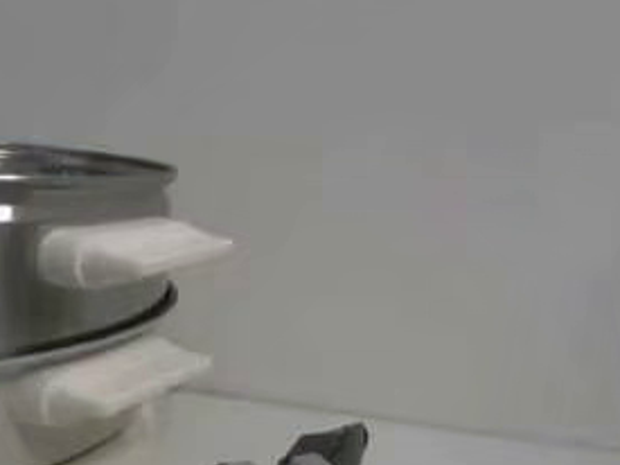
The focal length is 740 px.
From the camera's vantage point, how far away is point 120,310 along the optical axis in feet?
1.236

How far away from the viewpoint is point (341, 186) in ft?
2.133

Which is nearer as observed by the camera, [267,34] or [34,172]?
[34,172]

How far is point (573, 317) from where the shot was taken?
0.588 meters

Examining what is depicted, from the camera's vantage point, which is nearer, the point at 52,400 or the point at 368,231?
the point at 52,400

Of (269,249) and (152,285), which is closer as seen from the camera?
(152,285)

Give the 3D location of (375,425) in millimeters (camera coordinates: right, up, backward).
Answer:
(58, -168, -642)

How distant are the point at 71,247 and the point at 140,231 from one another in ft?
0.117

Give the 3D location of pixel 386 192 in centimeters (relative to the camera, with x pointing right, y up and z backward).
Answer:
(6.7, 3.4, -63.6)

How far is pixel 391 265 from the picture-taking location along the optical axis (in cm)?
64.0

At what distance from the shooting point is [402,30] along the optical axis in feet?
2.029

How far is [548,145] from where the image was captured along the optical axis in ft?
1.902

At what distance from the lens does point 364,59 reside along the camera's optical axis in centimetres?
63.5

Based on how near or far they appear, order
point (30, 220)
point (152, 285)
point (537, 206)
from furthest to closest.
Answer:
point (537, 206)
point (152, 285)
point (30, 220)

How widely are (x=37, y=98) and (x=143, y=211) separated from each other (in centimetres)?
41.5

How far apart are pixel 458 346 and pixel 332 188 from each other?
0.175 meters

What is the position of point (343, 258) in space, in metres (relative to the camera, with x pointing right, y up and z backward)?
(0.032, -0.023, -0.655)

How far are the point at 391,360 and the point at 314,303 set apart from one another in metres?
0.085

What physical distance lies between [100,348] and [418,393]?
1.151 feet

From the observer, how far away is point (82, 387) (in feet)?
1.090

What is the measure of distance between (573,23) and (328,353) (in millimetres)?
351

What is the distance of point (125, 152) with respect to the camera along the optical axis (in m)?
0.721

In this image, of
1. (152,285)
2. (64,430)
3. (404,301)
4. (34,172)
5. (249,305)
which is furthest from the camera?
(249,305)
